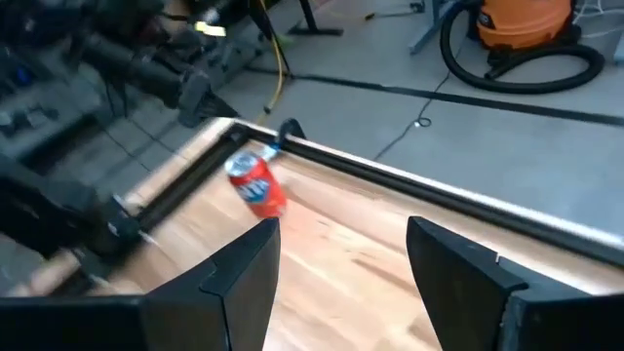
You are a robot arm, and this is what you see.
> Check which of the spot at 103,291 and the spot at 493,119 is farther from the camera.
spot at 493,119
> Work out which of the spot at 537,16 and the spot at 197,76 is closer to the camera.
spot at 197,76
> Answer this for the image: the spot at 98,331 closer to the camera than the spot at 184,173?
yes
